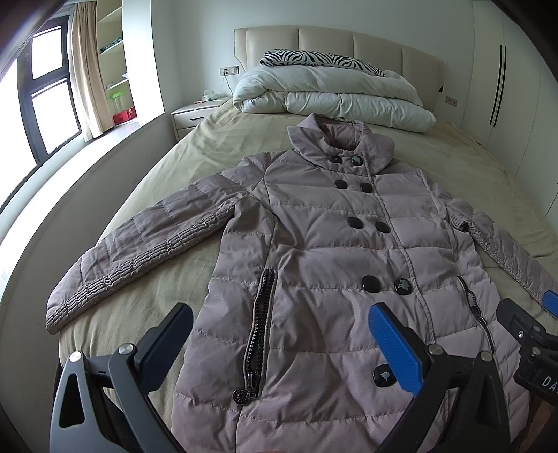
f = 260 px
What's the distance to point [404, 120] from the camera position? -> 75.8 cm
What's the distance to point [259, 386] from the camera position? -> 17.5 cm
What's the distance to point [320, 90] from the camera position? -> 79.9 cm
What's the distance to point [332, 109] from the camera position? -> 78.1 cm
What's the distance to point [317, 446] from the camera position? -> 13.9 cm
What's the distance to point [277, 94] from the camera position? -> 82.2 cm
